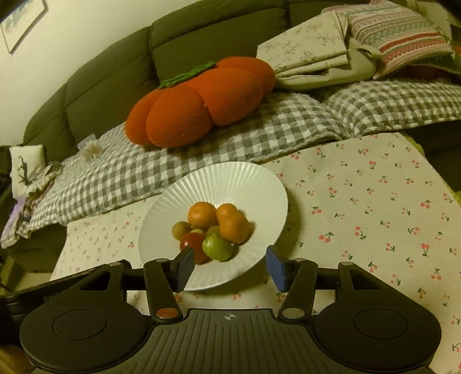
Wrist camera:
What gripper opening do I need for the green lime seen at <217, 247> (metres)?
0.04 metres

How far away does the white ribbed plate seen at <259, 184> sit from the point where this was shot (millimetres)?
299 millimetres

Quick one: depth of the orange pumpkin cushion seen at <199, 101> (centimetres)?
35 centimetres

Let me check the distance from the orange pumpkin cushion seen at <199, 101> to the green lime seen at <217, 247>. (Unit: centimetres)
26 centimetres

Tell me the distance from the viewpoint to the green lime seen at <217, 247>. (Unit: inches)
9 inches

